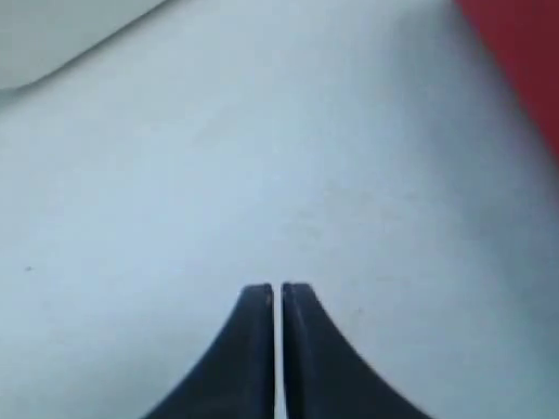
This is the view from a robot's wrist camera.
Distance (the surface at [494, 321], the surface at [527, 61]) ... 69 millimeters
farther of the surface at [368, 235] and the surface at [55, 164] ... the surface at [55, 164]
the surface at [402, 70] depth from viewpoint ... 164 millimeters
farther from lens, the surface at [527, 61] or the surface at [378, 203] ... the surface at [378, 203]
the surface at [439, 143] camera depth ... 158 millimeters
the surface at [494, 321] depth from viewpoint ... 147 millimeters
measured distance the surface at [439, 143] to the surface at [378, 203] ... 25 millimeters
